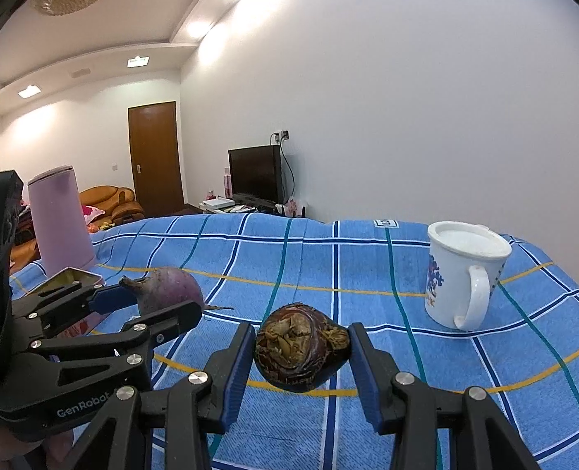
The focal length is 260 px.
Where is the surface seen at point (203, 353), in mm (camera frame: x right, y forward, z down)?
(-83, 213, 111)

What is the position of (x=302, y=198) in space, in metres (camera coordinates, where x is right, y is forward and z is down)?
(0.092, 1.866, -0.273)

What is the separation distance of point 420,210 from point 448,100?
58.5cm

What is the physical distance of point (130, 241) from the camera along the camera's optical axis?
17.40 inches

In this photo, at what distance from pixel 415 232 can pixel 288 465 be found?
337 mm

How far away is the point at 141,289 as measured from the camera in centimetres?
14.6

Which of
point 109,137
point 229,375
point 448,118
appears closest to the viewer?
point 229,375

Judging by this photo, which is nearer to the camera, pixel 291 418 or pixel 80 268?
pixel 291 418

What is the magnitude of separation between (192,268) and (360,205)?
1258 millimetres

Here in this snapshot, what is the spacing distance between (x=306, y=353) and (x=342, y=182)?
1.520 metres

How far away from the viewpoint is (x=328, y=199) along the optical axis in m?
1.660

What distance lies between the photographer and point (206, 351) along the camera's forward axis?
0.706 ft

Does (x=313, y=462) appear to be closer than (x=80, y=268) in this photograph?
Yes

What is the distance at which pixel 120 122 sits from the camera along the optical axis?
3323 millimetres

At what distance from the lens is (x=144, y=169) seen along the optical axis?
380.6 cm

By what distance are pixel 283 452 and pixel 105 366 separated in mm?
121

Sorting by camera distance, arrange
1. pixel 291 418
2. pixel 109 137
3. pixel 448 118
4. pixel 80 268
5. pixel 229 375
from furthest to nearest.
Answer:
pixel 109 137 → pixel 448 118 → pixel 80 268 → pixel 291 418 → pixel 229 375

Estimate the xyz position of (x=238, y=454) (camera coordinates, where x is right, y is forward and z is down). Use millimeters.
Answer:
(-36, 117, 142)

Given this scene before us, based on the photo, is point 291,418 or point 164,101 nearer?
point 291,418

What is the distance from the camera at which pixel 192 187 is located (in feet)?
12.952

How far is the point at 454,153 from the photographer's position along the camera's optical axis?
94.4 centimetres

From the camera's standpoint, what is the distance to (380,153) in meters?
1.270

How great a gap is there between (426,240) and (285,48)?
1.956 meters
